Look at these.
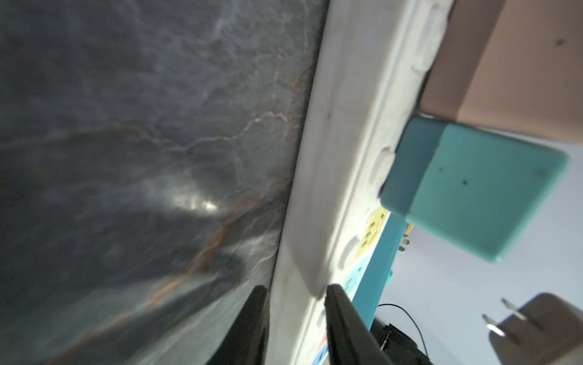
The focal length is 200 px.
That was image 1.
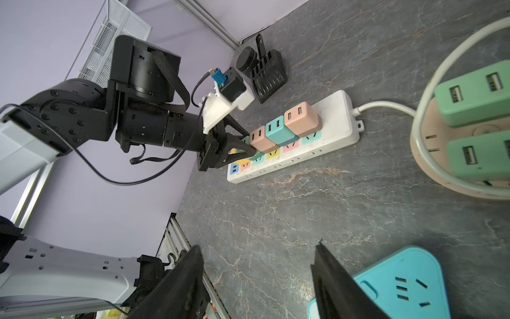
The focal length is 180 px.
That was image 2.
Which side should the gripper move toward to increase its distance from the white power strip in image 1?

left

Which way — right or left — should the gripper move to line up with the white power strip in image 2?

right

